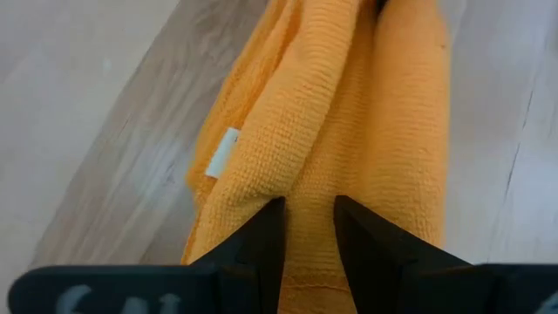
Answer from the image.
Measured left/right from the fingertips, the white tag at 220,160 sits 3.2 cm left.
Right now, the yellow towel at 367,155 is 3.0 cm from the gripper tips.
